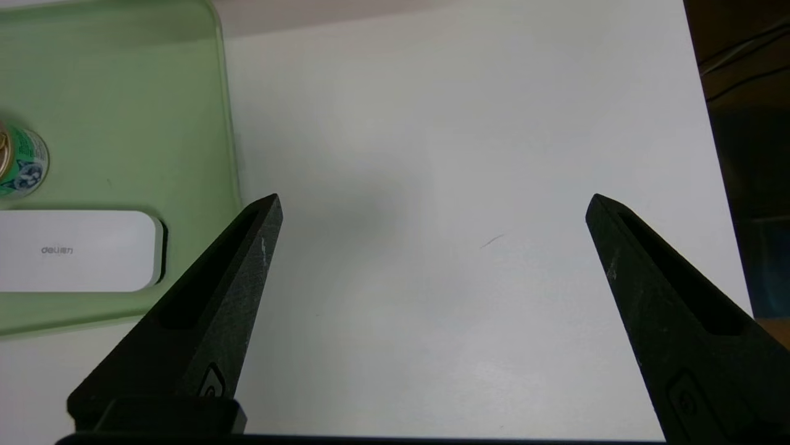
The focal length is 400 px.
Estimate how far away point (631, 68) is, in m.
0.35
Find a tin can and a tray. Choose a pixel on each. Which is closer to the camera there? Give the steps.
Tin can: pixel (23, 149), depth ≈ 30.6 cm
Tray: pixel (113, 84), depth ≈ 34.0 cm
Compare the depths: 30.6 < 34.0
Closer to the camera: tin can
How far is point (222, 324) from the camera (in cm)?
7.7
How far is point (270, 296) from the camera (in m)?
0.33
